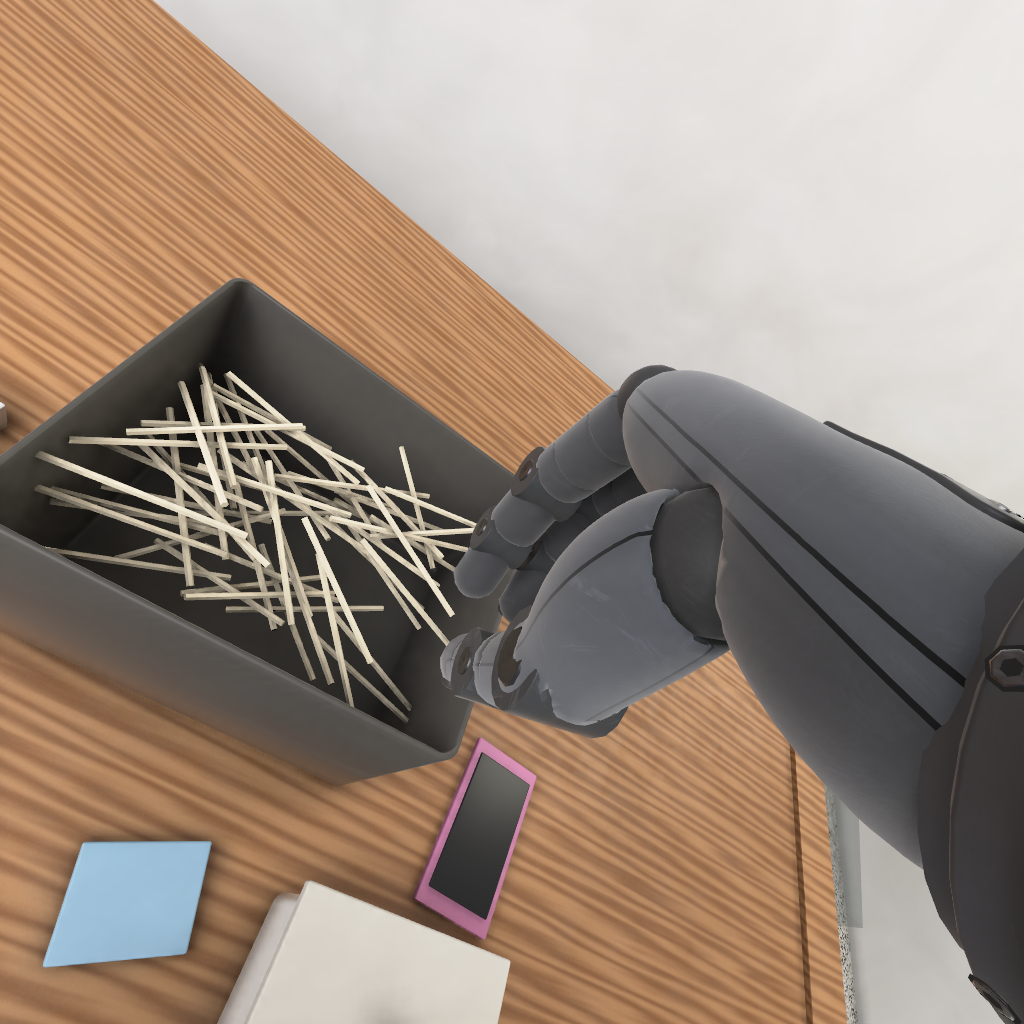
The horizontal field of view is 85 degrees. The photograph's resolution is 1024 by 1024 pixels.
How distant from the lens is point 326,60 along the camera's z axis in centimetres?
135.1

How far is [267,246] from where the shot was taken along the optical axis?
80.5 centimetres

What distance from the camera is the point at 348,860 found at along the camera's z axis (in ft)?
1.740

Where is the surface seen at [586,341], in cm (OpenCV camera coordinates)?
(22.7, -52.0, 170.9)

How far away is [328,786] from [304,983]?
0.557 ft

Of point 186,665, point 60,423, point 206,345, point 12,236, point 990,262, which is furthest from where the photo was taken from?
point 990,262

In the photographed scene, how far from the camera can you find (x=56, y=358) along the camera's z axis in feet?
1.885

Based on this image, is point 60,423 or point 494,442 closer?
point 60,423

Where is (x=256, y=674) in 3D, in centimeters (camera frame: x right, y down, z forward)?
(-16.7, 10.6, 36.7)

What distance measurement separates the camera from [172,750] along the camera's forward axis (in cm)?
49.0

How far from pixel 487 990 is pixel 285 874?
0.198 meters

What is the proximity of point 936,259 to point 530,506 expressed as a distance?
163.0 centimetres

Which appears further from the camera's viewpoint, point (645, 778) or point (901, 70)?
point (901, 70)

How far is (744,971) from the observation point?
2.415 feet

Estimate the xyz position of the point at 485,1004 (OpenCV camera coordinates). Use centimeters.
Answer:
(-2.1, 39.9, 45.4)

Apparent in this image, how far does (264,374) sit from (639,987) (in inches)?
31.13

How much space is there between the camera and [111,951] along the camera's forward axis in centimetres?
40.7

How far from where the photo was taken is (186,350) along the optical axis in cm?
47.0

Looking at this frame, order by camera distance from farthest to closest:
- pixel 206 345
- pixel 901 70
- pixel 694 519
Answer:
pixel 901 70 > pixel 206 345 > pixel 694 519

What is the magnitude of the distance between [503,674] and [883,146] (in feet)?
5.138

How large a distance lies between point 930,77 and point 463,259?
1.102 m

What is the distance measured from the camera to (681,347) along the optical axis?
1.642 m

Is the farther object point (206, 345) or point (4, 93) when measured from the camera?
point (4, 93)
